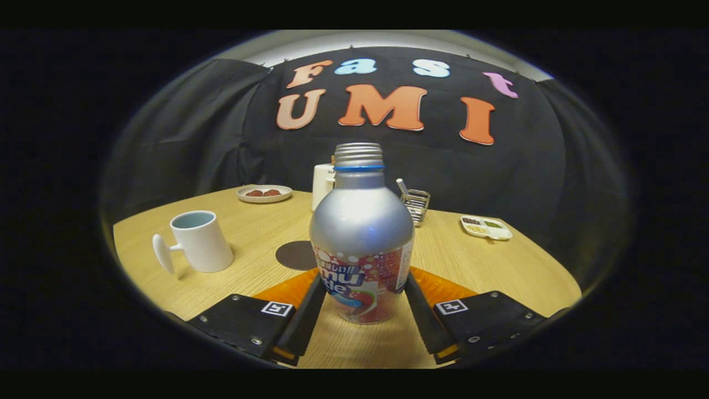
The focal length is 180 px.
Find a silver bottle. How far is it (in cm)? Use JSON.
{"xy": [361, 239], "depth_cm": 9.1}
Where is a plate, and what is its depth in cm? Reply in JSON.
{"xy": [265, 200], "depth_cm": 51.6}
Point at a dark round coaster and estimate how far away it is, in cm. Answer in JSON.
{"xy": [295, 255], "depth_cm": 26.4}
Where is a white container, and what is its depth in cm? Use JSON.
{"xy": [322, 185], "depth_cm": 44.9}
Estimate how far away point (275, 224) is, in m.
0.377
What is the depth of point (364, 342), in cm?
12.8
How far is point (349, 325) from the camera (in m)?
0.154
